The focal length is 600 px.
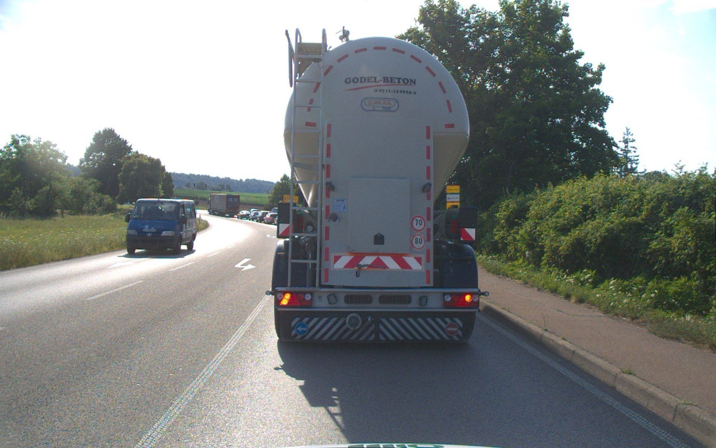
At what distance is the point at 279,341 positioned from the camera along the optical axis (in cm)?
755

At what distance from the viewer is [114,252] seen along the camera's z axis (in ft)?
80.0

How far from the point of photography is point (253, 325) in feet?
28.6

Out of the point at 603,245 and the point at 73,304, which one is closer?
the point at 73,304

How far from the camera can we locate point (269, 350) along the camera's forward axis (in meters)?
7.03

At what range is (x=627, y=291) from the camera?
34.8 feet

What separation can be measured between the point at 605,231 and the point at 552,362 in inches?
217

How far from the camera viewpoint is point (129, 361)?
6.42 m

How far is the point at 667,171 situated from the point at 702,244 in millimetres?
3020

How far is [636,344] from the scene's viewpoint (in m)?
7.10

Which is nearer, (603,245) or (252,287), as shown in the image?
(603,245)

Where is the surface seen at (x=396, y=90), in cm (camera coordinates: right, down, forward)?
(40, -151, 739)

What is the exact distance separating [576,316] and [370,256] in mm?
3992

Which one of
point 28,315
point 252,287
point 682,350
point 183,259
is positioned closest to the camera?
point 682,350

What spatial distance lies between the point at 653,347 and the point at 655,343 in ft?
1.16

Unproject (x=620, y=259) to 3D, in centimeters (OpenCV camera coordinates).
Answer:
(508, 74, 1190)

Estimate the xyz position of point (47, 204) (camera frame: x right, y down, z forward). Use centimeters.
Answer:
(-3401, -159, 6482)

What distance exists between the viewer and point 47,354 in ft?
21.9

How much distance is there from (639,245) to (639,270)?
1.50 ft

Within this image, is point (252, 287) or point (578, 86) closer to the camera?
point (252, 287)

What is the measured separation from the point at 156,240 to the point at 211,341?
57.0 ft

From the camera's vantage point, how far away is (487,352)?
7.18 metres

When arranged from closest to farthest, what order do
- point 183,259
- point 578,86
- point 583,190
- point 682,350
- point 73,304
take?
1. point 682,350
2. point 73,304
3. point 583,190
4. point 183,259
5. point 578,86
